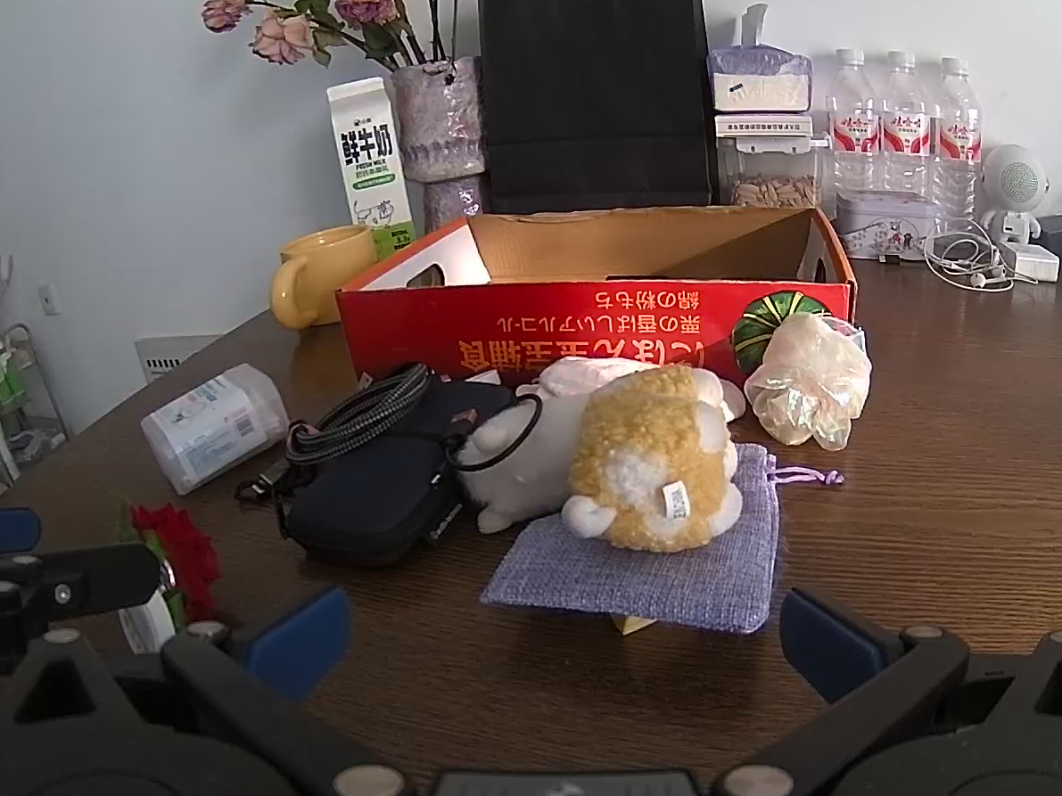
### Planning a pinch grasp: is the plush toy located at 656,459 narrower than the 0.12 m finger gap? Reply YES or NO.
YES

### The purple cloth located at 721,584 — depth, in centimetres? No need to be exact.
21 cm

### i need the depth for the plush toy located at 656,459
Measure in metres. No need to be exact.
0.21 m

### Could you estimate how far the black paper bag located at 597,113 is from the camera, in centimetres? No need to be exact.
66 cm

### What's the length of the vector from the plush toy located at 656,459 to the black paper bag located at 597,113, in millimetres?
574 mm

